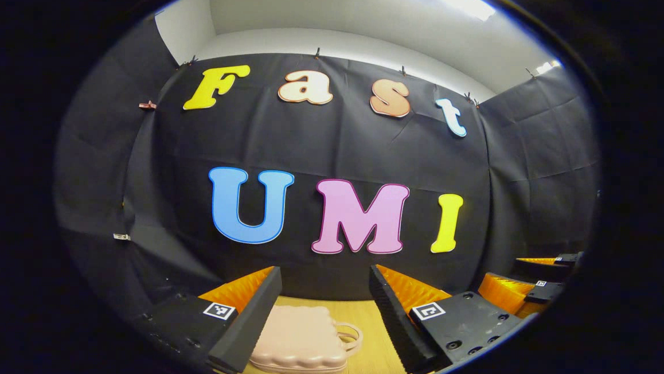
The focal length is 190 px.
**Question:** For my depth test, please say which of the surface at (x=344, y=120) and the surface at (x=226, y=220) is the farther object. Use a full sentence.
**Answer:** Between the surface at (x=344, y=120) and the surface at (x=226, y=220), the greater distance from the camera belongs to the surface at (x=344, y=120).

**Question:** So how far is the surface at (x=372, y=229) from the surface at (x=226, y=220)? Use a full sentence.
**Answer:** The vector from the surface at (x=372, y=229) to the surface at (x=226, y=220) has a length of 55.1cm.

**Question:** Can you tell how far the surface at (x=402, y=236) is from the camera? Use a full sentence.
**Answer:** The distance between the lens and the surface at (x=402, y=236) is 68.4cm.

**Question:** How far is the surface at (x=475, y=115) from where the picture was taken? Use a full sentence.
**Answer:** The camera sees the surface at (x=475, y=115) at a depth of 89.4cm.

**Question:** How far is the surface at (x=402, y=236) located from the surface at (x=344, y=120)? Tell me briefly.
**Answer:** Straight-line distance, the surface at (x=402, y=236) to the surface at (x=344, y=120): 58.1cm.

